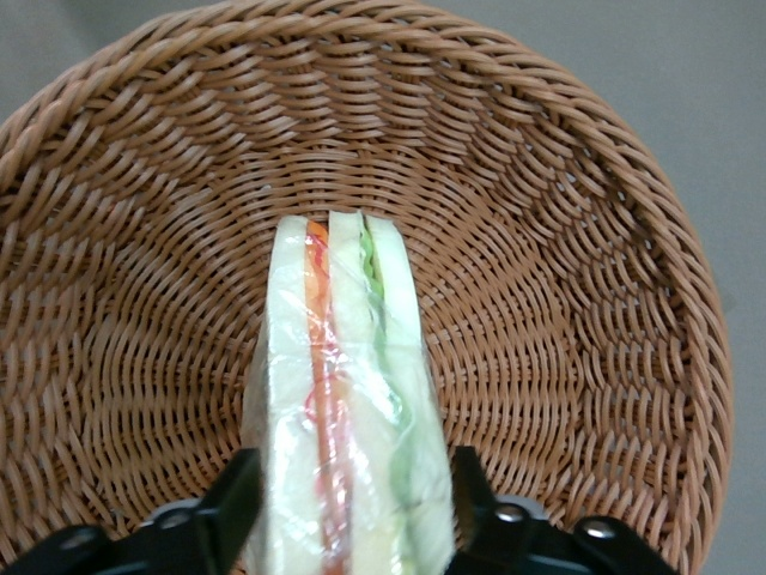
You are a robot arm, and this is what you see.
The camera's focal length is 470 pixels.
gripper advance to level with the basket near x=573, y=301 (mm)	53
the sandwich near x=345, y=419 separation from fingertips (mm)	42
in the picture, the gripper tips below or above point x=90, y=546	above
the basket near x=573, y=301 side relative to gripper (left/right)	right
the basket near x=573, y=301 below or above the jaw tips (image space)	above
